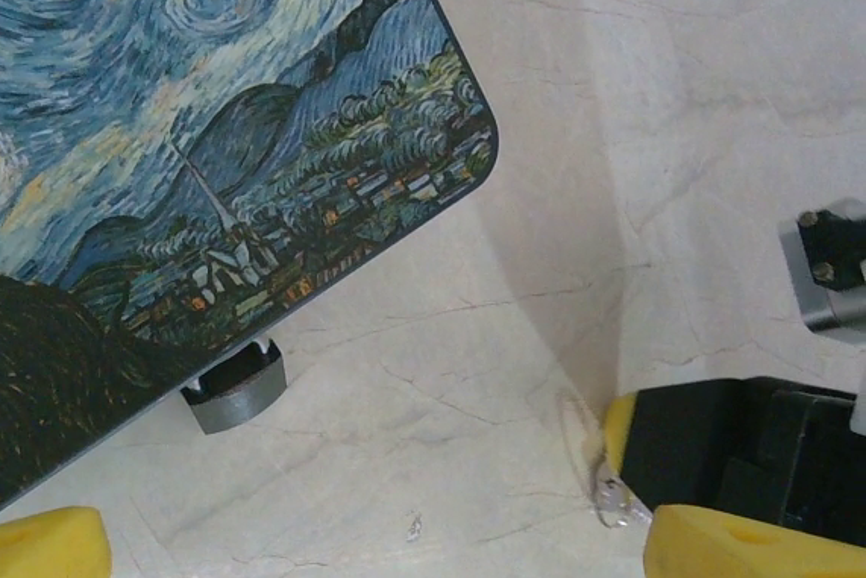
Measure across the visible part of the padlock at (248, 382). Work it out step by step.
True size ≈ 3.1 cm
Endpoints: (194, 416), (282, 361)
Size in pixels = √((282 - 194)² + (416 - 361)²) = 104 px
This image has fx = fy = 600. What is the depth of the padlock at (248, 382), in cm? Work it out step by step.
Depth = focal length × true size / size in pixels = 600 × 3.1 / 104 = 17.9 cm
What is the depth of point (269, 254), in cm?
13.3
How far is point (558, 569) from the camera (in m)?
0.266
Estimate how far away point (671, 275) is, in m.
0.281
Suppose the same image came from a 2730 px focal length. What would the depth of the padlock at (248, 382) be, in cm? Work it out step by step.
Depth = focal length × true size / size in pixels = 2730 × 3.1 / 104 = 81.4 cm
